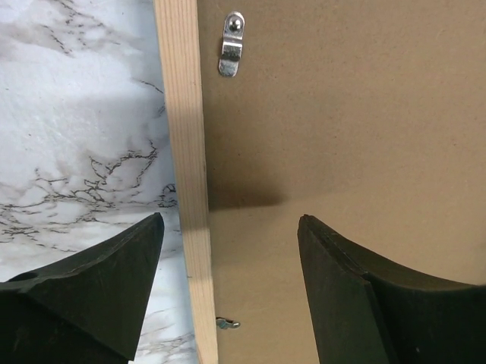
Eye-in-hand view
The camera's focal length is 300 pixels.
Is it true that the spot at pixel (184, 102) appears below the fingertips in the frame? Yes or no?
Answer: no
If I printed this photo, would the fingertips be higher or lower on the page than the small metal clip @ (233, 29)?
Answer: lower
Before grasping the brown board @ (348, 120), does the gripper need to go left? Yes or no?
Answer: no
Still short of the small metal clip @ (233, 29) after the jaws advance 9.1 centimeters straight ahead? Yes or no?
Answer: no
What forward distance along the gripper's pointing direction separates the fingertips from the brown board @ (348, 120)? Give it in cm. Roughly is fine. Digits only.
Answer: 4
